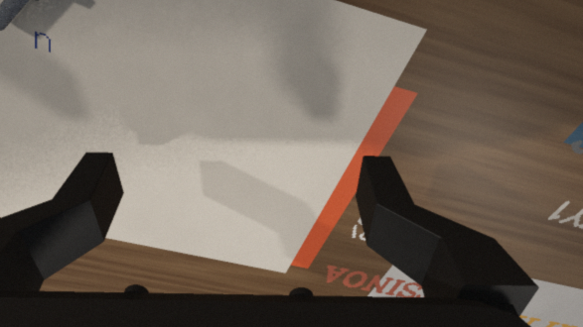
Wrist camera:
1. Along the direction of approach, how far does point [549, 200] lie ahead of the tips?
Approx. 21 millimeters.
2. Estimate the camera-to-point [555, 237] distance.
Approx. 183 millimeters.
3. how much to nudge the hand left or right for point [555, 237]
140 millimeters to the right.
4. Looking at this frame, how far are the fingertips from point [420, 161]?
Approx. 73 millimeters.
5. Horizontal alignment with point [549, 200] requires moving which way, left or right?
Right.
